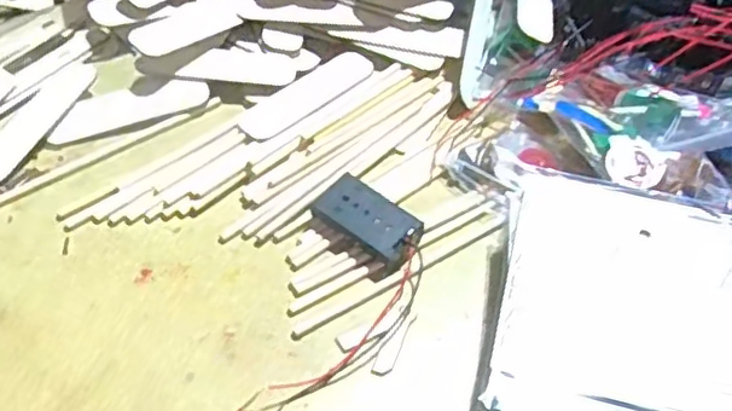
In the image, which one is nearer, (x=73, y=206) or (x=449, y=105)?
(x=73, y=206)

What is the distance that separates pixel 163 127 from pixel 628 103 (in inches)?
11.44

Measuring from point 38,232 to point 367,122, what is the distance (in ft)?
0.677

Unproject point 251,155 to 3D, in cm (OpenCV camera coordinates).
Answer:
(-7.0, -3.1, 45.9)

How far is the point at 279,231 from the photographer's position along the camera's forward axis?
0.427 meters

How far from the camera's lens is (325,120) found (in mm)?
478

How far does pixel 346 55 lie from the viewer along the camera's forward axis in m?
0.517

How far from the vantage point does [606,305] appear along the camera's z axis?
361mm

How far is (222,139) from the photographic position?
0.468 metres

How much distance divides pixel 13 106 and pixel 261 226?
7.30 inches

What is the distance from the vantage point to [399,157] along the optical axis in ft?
1.538

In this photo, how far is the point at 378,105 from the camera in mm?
492

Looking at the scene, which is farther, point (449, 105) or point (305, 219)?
point (449, 105)

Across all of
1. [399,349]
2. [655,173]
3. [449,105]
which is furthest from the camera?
[449,105]

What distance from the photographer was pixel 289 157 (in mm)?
458

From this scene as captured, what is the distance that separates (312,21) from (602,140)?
21.6cm

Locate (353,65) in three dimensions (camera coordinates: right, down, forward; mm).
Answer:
(-9, -95, 513)

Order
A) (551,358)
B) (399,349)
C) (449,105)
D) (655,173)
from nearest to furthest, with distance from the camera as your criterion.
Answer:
(551,358), (399,349), (655,173), (449,105)

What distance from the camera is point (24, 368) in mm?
366

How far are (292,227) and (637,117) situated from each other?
0.217m

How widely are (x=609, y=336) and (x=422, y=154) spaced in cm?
17.2

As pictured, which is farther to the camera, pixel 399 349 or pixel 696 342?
pixel 399 349

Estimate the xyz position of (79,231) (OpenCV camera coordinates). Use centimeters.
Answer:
(-16.1, 1.5, 42.3)
